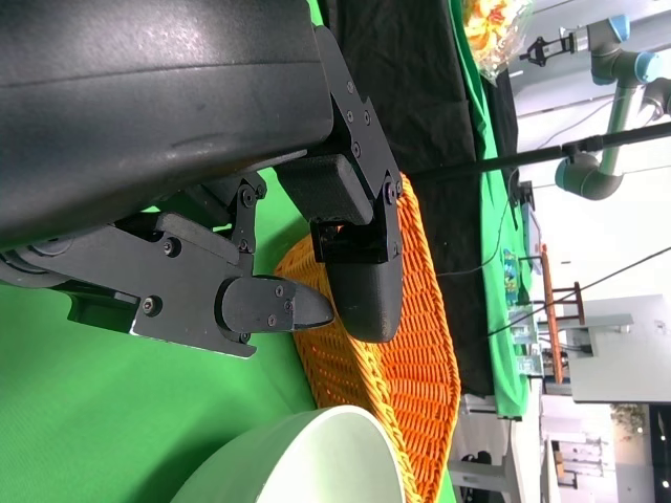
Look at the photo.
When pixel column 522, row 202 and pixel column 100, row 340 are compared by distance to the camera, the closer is pixel column 100, row 340.
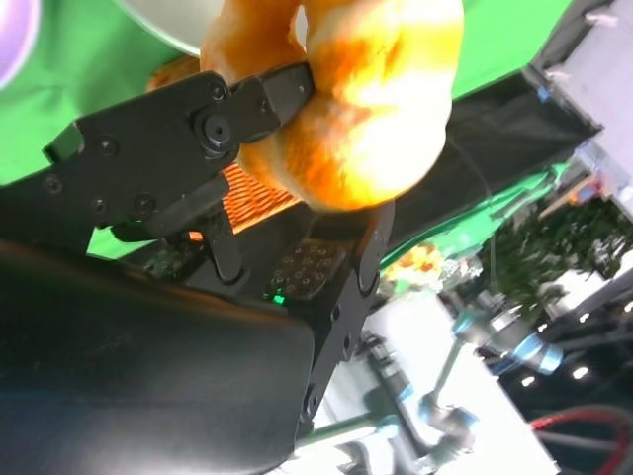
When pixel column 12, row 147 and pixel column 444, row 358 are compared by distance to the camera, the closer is pixel column 12, row 147.
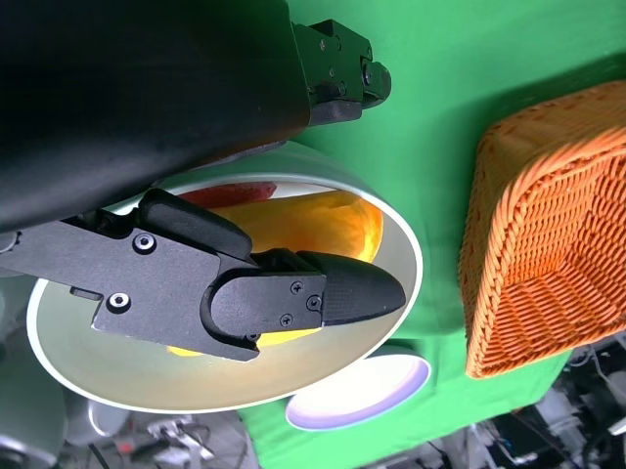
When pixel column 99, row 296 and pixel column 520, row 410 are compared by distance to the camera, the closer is pixel column 99, row 296.
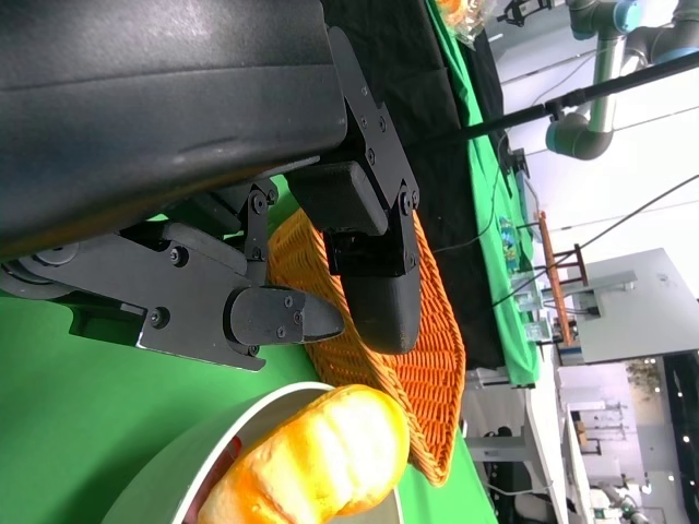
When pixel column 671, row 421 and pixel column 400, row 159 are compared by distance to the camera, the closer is pixel column 400, row 159.
